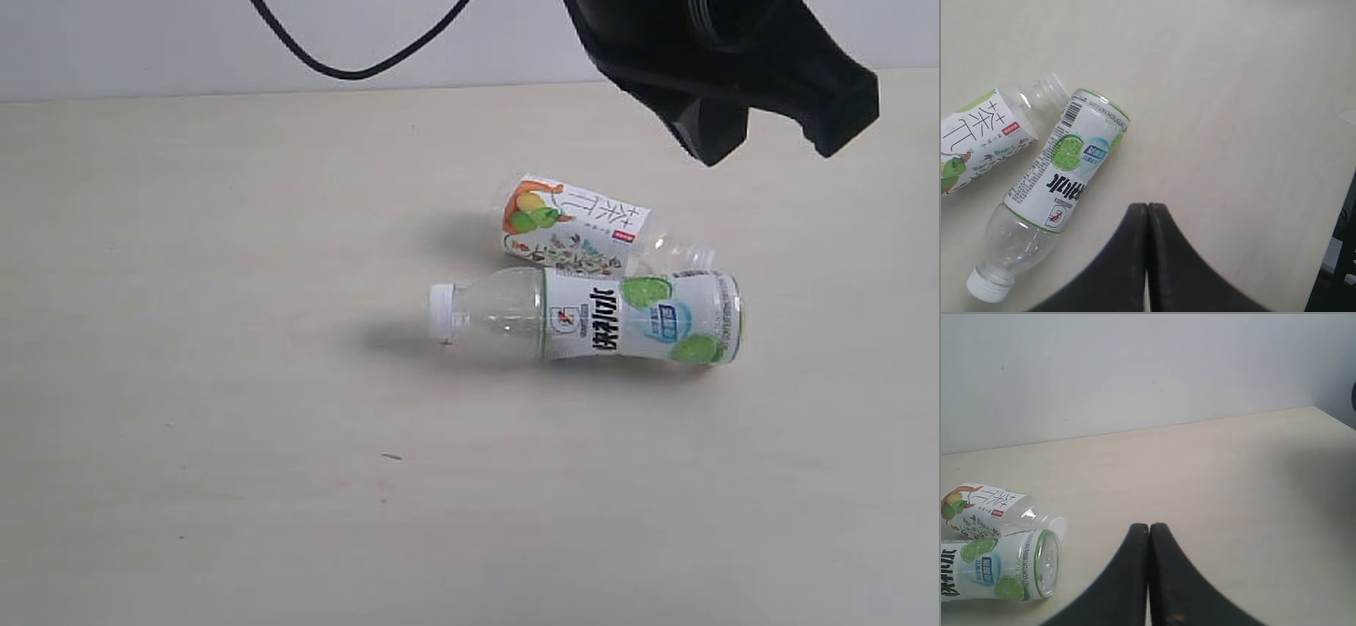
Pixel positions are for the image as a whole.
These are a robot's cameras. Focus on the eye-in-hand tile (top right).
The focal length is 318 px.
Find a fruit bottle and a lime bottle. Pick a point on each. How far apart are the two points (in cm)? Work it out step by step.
Fruit bottle: pixel (980, 136), depth ≈ 31.2 cm
Lime bottle: pixel (1071, 169), depth ≈ 31.0 cm
Offset in the image plane ≈ 9.4 cm
Depth offset = 31.2 - 31.0 = 0.2 cm
Distance = √(offset in the image plane² + depth offset²) = √(9.4² + 0.2²) = 9.4 cm
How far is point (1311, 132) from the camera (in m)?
0.39
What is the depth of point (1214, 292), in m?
0.07
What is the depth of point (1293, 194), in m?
0.38
